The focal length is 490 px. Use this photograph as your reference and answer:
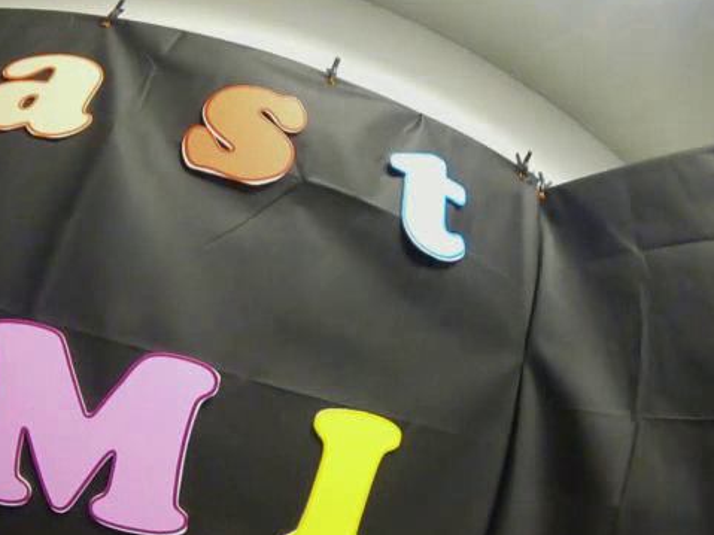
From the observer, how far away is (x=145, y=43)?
2.873 feet

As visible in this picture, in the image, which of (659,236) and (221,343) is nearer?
(221,343)

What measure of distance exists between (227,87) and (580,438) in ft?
3.642

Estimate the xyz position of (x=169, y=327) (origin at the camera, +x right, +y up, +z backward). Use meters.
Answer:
(-0.281, -0.094, -0.674)

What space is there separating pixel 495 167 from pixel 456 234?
360 millimetres

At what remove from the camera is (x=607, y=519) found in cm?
74.9

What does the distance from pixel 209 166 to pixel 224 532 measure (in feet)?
2.351

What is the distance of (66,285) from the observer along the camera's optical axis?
624 millimetres

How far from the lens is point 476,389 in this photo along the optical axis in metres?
0.937

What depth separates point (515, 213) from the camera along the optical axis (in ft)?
4.067

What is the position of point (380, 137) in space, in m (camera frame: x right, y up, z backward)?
(0.064, 0.347, -1.092)

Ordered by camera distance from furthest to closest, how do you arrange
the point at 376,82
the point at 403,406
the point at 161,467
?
the point at 376,82 > the point at 403,406 > the point at 161,467

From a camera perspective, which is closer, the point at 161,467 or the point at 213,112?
the point at 161,467

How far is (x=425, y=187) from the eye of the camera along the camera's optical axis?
1062mm

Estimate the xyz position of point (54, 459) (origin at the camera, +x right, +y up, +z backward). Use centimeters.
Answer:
(-42.9, -29.1, -52.6)

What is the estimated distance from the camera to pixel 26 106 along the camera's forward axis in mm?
690

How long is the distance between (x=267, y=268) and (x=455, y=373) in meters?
0.435

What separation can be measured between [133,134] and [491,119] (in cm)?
132.8

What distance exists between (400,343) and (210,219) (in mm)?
420

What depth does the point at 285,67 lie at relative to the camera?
1060 mm

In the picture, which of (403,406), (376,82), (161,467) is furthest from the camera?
(376,82)

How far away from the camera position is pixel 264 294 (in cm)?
77.1

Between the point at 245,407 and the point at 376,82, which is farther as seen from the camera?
the point at 376,82
